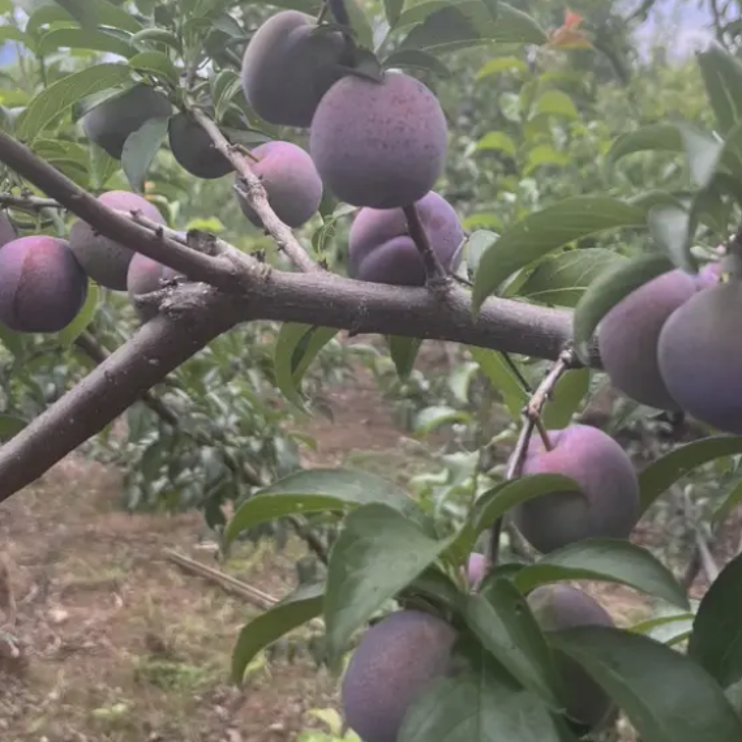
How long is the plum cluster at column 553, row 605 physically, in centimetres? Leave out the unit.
12.3
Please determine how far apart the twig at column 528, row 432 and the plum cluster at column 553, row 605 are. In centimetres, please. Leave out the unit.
5.6
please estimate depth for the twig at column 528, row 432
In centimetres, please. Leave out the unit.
47.6
